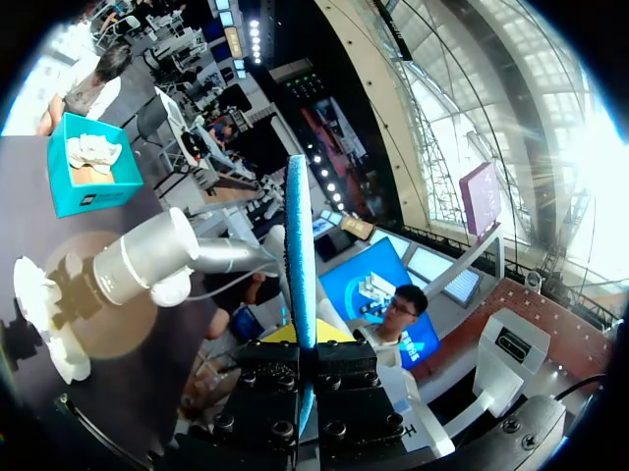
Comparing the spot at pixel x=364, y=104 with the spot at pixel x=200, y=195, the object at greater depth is the spot at pixel x=364, y=104.
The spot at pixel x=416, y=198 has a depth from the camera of 5.81 meters.
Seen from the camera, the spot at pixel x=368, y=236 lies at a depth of 5.59 meters.
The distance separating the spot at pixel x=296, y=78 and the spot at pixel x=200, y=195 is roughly 6.14 meters.
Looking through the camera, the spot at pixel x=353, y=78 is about 4.51 meters away.
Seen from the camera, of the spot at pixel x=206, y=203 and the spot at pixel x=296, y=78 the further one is the spot at pixel x=296, y=78.
